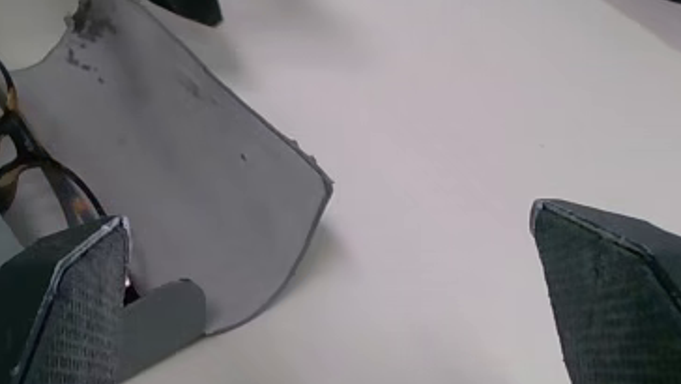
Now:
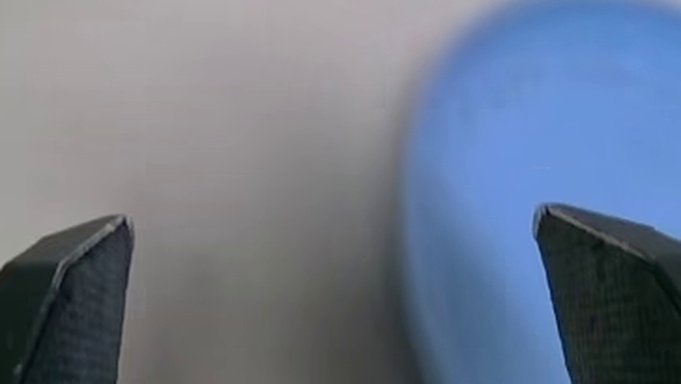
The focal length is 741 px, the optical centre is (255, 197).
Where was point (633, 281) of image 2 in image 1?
on the gripper
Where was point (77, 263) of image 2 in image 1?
on the gripper
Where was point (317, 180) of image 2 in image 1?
out of view
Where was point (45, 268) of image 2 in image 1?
on the gripper
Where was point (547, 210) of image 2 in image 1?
on the gripper
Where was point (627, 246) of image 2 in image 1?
on the gripper
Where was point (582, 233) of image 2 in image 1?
on the gripper
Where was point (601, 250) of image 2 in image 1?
on the gripper
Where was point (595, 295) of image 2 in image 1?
on the gripper
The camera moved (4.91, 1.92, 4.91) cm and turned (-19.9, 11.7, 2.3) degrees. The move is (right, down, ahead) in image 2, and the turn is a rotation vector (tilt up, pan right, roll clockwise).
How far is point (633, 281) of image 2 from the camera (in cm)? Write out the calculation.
In image 1: it moves with the camera, so can't triangulate
Depth ≈ 7.7 cm
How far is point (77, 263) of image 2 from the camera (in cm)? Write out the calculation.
In image 1: it moves with the camera, so can't triangulate
Depth ≈ 7.9 cm
